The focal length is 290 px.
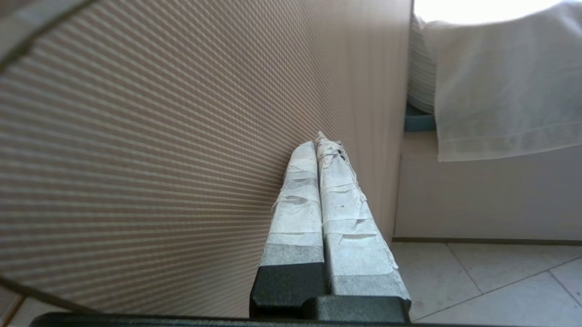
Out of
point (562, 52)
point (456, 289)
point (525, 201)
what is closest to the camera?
point (562, 52)

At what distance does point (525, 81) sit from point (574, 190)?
300 mm

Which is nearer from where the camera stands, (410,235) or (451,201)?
(451,201)

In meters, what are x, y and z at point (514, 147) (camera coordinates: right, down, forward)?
(0.410, -0.033, 0.532)

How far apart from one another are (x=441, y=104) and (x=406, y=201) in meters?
0.263

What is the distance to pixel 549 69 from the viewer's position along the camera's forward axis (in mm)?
470

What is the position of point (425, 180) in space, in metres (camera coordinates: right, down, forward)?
(0.294, 0.035, 0.641)

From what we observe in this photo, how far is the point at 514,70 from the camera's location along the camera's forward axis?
488 mm

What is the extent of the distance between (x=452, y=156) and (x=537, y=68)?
0.639 ft

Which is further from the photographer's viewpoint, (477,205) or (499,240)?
(499,240)

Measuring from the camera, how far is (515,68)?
0.486 m

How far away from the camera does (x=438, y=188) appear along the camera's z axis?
2.151 ft

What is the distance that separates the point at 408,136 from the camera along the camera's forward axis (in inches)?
23.55

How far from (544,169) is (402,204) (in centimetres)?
28.9

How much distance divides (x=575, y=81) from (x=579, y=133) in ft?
0.320

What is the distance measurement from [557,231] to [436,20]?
0.669 meters

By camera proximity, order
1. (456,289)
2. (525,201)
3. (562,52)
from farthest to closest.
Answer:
(456,289)
(525,201)
(562,52)

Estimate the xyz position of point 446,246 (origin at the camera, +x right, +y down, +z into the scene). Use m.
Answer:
(0.469, 0.249, 0.881)

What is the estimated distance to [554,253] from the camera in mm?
814

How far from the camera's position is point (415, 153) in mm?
585

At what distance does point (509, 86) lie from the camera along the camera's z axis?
508 mm

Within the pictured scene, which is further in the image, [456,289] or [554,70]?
[456,289]

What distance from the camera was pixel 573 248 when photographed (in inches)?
32.17
